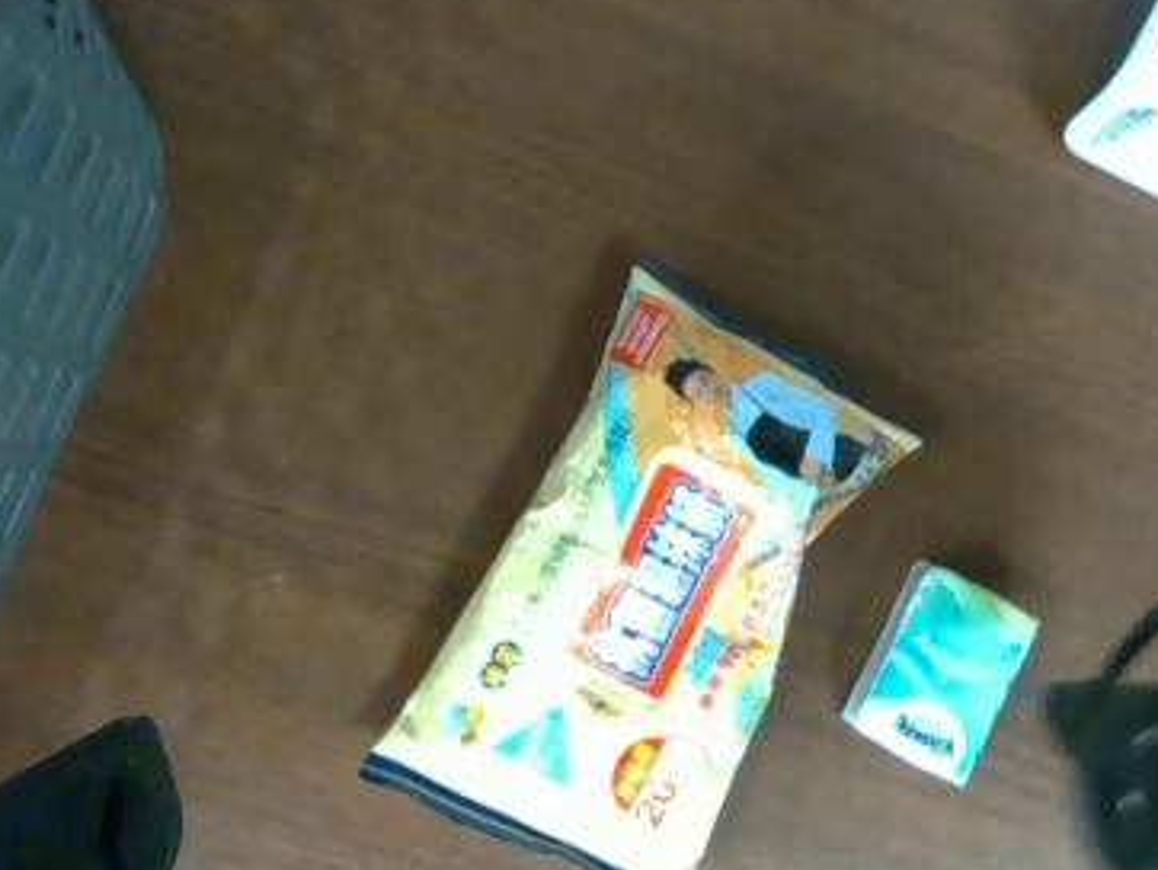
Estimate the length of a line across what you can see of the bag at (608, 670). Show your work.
True size ≈ 21.2 cm
Edge pixels: (525, 844), (764, 349)
Size in the image = sqrt((764 - 525)^2 + (844 - 349)^2) = 550 px
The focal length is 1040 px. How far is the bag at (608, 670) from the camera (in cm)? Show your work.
Depth = focal length * true size / size in the image = 1040 * 21.2 / 550 = 40.1 cm
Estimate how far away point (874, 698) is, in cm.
41.7
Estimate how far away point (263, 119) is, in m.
0.427
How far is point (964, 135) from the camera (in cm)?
47.9
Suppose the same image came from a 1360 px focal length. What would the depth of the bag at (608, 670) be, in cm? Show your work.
Depth = focal length * true size / size in the image = 1360 * 21.2 / 550 = 52.4 cm
